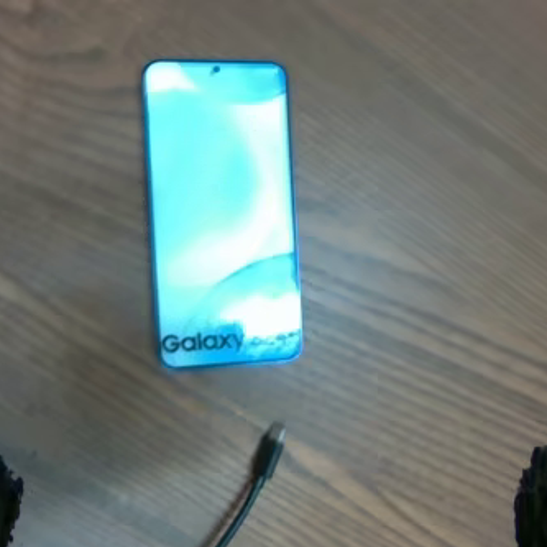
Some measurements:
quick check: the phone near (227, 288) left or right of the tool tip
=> left
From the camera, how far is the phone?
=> 11.0 inches
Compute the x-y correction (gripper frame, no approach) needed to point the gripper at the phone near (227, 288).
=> left: 0.9 inches and down: 1.8 inches
